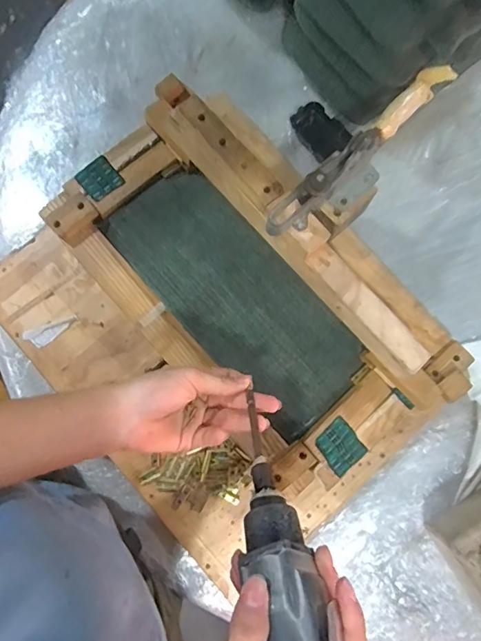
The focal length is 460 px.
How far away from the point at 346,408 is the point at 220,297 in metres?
0.204

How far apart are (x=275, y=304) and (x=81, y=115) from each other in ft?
1.343

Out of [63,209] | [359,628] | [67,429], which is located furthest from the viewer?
[63,209]

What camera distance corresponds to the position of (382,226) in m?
0.658

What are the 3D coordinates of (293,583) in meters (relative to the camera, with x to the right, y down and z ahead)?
(0.034, 0.169, 0.299)

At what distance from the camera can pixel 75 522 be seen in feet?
1.389

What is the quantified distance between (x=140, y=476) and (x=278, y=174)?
1.410 feet

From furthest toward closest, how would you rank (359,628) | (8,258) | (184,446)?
(8,258) → (184,446) → (359,628)

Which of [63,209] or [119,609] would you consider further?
[63,209]

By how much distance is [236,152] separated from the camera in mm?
519

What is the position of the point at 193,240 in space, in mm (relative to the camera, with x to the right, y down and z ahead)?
(-60, -103, 596)

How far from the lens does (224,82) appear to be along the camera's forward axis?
704mm

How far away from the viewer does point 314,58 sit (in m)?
0.624

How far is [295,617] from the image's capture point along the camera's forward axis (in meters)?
0.289

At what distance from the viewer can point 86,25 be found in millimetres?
706

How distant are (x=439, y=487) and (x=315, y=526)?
17.0 centimetres

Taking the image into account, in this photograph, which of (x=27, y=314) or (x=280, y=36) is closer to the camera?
(x=27, y=314)

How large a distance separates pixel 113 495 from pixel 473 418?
1.580 feet

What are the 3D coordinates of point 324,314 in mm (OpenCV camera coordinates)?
(104, -7, 577)

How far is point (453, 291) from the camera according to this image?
2.116 ft

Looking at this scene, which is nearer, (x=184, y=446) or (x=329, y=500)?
(x=184, y=446)

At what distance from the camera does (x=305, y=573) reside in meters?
0.309

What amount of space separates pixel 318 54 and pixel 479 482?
59.6 cm
